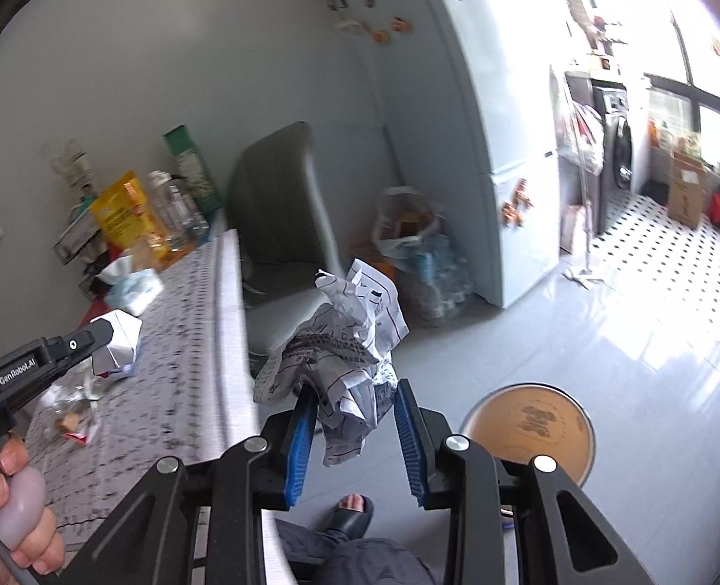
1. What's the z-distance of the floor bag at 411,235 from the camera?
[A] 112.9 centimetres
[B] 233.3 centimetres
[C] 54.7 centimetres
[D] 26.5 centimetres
A
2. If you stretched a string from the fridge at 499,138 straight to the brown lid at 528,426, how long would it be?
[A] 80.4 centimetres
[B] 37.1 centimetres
A
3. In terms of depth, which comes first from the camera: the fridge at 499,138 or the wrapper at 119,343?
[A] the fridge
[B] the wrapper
B
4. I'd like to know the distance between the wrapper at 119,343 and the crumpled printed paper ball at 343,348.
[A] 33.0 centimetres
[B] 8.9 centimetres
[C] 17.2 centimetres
C
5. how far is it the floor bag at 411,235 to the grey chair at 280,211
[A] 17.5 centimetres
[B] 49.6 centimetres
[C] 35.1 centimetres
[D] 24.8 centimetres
B
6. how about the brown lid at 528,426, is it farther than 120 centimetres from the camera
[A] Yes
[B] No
B
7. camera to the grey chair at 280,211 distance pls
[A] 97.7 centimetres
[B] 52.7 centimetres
A
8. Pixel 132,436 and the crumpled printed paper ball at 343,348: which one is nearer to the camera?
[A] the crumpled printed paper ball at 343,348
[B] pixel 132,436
A
